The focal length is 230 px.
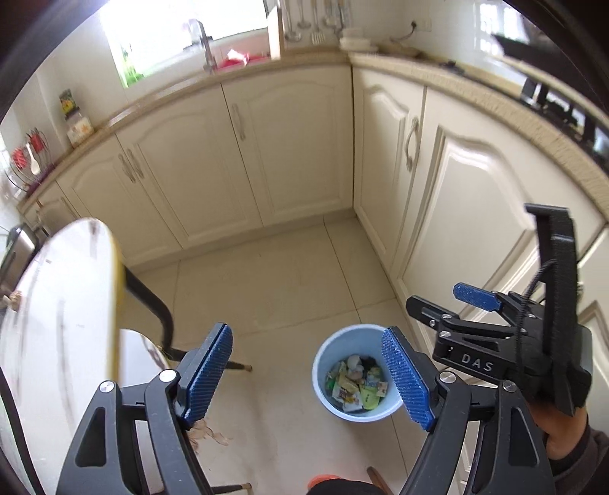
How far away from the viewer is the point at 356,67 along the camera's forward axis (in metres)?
0.55

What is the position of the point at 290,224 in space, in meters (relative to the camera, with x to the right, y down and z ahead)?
(-0.054, -0.203, 1.116)

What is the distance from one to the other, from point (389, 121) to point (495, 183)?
36.8cm

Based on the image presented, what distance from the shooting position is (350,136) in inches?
31.89

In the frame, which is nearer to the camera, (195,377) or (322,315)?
(195,377)

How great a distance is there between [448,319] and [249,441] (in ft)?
2.52

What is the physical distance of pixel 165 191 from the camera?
82.7 centimetres

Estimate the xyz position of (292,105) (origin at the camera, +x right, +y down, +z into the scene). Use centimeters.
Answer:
(-3.4, -54.6, 68.3)

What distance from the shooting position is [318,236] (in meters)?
1.12

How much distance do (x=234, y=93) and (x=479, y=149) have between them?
2.322ft

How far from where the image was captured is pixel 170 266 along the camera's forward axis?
44.37 inches

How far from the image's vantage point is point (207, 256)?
1132mm

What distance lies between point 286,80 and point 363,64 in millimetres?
253

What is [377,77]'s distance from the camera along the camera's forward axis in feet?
1.55

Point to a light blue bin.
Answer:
[324, 358]

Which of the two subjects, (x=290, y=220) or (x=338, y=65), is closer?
(x=338, y=65)

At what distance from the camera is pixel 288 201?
101.1 centimetres

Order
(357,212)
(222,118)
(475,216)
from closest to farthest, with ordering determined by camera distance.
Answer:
(475,216) < (222,118) < (357,212)
